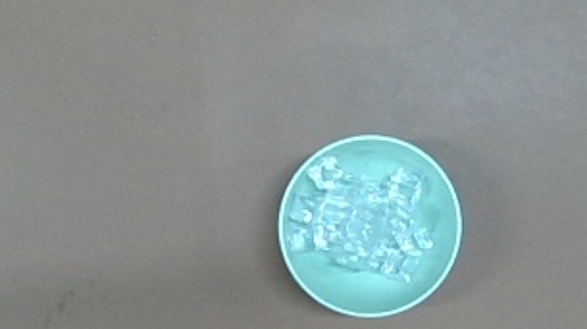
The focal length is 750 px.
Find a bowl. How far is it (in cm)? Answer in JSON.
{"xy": [362, 295], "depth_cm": 57.8}
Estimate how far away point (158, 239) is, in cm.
60.3
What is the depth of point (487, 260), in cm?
60.4
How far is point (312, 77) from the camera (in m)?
0.586
